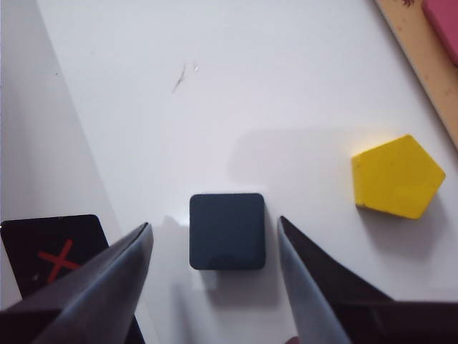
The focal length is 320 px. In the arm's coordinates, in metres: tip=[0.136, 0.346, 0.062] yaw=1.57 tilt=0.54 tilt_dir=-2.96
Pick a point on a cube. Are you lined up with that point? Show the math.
Cube: at (227, 231)
Spot straight below the gripper: (213, 228)
Offset right in the picture ≈ 0.005 m
Offset up in the picture ≈ 0.000 m
Picture right, in the arm's axes = (cos(yaw), sin(yaw)) = (cos(1.57), sin(1.57)) = (0.001, 1.000)
Picture up, in the arm's axes = (-sin(yaw), cos(yaw)) = (-1.000, 0.001)
Move = offset right * picture right + offset up * picture up = 0.005 * (0.001, 1.000) + 0.000 * (-1.000, 0.001) = (0.000, 0.005) m
Target = tip + move = (0.136, 0.346) + (0.000, 0.005) = (0.136, 0.351) m
Distance to move = sqrt(0.000^2 + 0.005^2) = 0.005 m
Lined up (within 0.02 m)? 0.005 < 0.02, so yes
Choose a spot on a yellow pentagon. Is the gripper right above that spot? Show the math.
Yellow pentagon: at (397, 177)
Spot straight below the gripper: (213, 228)
Offset right in the picture ≈ 0.074 m
Offset up in the picture ≈ 0.028 m
Picture right, in the arm's axes = (cos(yaw), sin(yaw)) = (cos(1.57), sin(1.57)) = (0.001, 1.000)
Picture up, in the arm's axes = (-sin(yaw), cos(yaw)) = (-1.000, 0.001)
Move = offset right * picture right + offset up * picture up = 0.074 * (0.001, 1.000) + 0.028 * (-1.000, 0.001) = (-0.028, 0.074) m
Target = tip + move = (0.136, 0.346) + (-0.028, 0.074) = (0.108, 0.420) m
Distance to move = sqrt((-0.028)^2 + 0.074^2) = 0.079 m
Lined up (within 0.02 m)? 0.079 >= 0.02, so no
